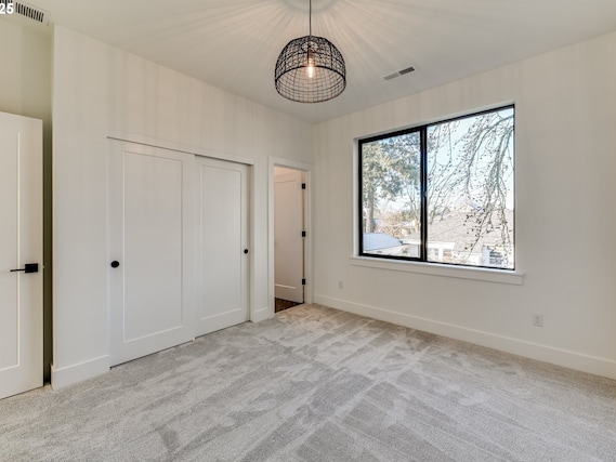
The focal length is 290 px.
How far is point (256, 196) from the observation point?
380cm

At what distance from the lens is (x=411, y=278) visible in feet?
11.9

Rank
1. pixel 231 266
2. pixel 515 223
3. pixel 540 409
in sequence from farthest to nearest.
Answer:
pixel 231 266
pixel 515 223
pixel 540 409

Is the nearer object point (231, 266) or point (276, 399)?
point (276, 399)

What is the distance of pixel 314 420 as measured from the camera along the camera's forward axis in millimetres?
1924

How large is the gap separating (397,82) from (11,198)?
12.1ft

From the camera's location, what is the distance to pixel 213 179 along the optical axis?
3464 millimetres

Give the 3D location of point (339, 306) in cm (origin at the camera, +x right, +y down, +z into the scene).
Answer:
(47, 112, 434)

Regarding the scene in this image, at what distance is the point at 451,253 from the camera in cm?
339

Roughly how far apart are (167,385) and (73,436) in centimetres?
63

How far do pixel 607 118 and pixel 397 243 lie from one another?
7.37ft

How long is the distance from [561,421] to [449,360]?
898 millimetres

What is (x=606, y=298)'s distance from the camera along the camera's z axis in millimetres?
2445

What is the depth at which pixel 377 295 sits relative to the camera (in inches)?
155

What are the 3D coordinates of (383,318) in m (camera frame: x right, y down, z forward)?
(1.00, 1.15, 3.85)

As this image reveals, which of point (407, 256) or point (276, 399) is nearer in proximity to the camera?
point (276, 399)

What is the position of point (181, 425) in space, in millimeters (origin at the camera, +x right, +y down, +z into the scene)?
(-808, 1244, 1882)

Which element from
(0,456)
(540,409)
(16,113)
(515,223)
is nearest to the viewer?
(0,456)

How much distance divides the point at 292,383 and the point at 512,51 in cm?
351

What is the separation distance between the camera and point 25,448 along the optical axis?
5.56ft

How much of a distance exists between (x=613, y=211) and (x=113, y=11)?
423 cm

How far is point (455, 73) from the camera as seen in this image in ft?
10.0

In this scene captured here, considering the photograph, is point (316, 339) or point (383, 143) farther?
point (383, 143)
